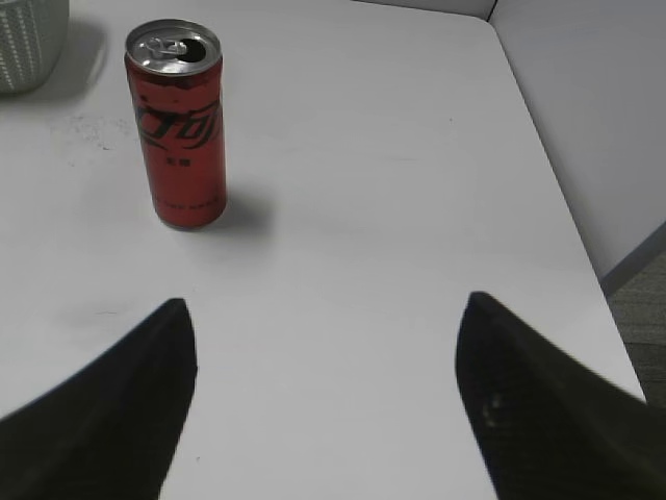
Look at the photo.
Q: At what distance from the camera does the surface at (153,51) appear?
A: 0.293m
Q: The surface at (94,464) or the surface at (240,420): which one is nearer the camera?
A: the surface at (94,464)
Q: Need depth of the surface at (457,255) from the camera.
A: 0.407m
Q: Let me know the depth of the surface at (112,196).
A: 0.395m
Q: How far apart, point to point, are the surface at (153,51) and the surface at (240,420)?
A: 0.222m
